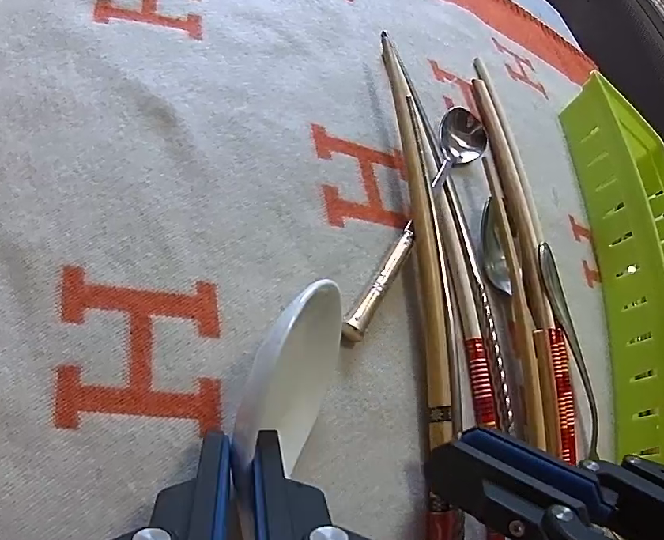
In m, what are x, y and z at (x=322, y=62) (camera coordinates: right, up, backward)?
(-0.001, 0.093, -0.206)

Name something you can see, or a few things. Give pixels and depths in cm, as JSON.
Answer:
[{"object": "white ceramic spoon", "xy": [291, 360], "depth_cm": 12.3}, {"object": "lime-green slotted plastic tray", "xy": [650, 258], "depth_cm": 23.4}]

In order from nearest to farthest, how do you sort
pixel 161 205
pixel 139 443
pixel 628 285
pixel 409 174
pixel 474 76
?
pixel 139 443
pixel 161 205
pixel 409 174
pixel 628 285
pixel 474 76

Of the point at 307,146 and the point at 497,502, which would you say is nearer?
the point at 497,502

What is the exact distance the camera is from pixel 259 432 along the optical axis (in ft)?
0.357

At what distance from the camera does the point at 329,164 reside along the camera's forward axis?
7.16 inches

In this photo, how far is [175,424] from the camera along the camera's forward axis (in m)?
0.120

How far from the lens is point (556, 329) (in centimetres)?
21.4

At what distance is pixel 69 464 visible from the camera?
0.101 metres

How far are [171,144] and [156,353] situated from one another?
7.0cm

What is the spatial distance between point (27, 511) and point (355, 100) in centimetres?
19.6

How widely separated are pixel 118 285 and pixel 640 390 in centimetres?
25.4

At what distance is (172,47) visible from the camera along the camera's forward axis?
0.551ft

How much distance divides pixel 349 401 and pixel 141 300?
0.071m

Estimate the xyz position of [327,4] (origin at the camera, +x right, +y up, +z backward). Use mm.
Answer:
(3, 140, -229)

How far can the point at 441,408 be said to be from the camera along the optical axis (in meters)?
0.161

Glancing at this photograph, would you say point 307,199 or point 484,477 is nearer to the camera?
point 484,477

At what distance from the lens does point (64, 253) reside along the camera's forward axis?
0.395ft
